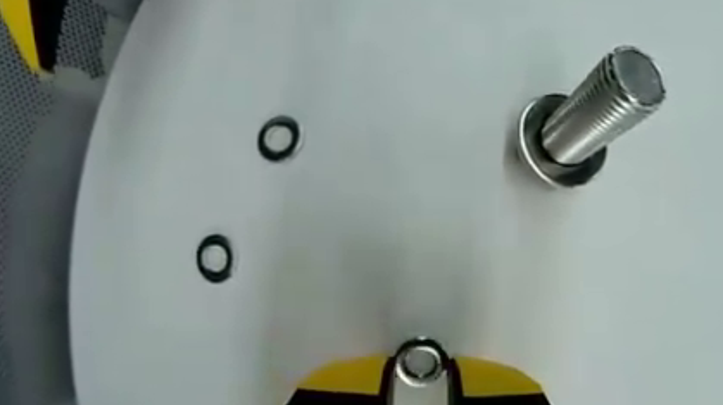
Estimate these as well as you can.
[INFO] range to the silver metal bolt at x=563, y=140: 11.0 cm
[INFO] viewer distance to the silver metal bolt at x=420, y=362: 12.2 cm
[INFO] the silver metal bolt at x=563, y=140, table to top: 6.6 cm
